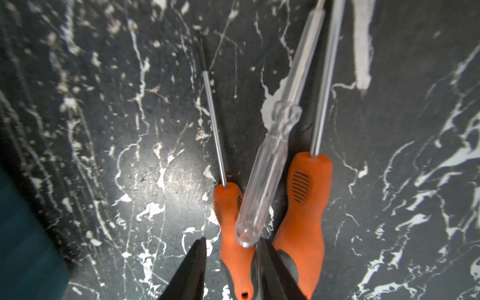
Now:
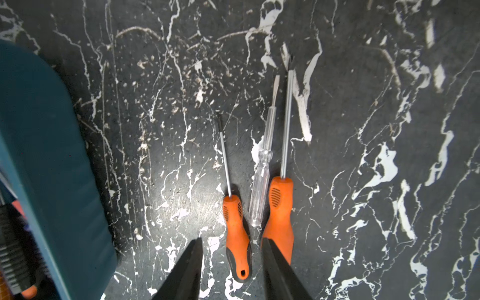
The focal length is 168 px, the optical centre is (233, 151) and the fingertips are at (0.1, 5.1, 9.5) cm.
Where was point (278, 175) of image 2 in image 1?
[306, 151]
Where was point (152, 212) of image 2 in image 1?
[107, 209]
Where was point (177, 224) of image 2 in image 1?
[148, 225]
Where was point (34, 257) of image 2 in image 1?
out of view
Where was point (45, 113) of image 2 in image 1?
out of view
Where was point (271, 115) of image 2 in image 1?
[309, 31]
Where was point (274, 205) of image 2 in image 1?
[296, 199]
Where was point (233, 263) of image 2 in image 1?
[230, 282]
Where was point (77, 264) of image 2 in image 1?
out of view
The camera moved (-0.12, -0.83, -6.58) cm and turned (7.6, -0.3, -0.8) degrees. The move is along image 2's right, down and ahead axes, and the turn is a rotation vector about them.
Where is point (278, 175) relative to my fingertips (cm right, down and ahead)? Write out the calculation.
Same point in image 1: (306, 151)
Lens distortion: small
Corrected for the turn = (306, 151) rotated by (-7.6, 0.3, 0.8) degrees = (308, 174)
Disparity in x = 308 - 278 = 30 px
Pixels from centre = 308 - 233 = 75 px
Depth = (focal length · move right - pixels from centre · move ahead) / disparity = (168 · (-0.12) - 75 · (-6.58)) / 30 = (-20.16 - (-493.5)) / 30 = 473.34 / 30 = 15.8 cm
Right of the camera ≈ 4.2 cm
Down from the camera ≈ 2.1 cm
Offset = (right, down, depth) - fingertips = (4.2, 2.1, 15.8) - (0.1, 5.1, 9.5) = (4.1, -3.0, 6.3) cm
Between the fingers? no
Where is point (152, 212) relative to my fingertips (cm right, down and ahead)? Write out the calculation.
Same point in image 1: (107, 209)
Lens distortion: small
Corrected for the turn = (107, 209) rotated by (-7.6, 0.3, 0.8) degrees = (100, 233)
Disparity in x = 100 - 152 = -52 px
Pixels from centre = 100 - 233 = -133 px
Depth = (focal length · move right - pixels from centre · move ahead) / disparity = (168 · (-0.12) - (-133) · (-6.58)) / (-52) = (-20.16 - 875.14) / (-52) = -895.3 / (-52) = 17.2 cm
Right of the camera ≈ -8.3 cm
Down from the camera ≈ 5.7 cm
Offset = (right, down, depth) - fingertips = (-8.3, 5.7, 17.2) - (0.1, 5.1, 9.5) = (-8.4, 0.6, 7.7) cm
Between the fingers? no
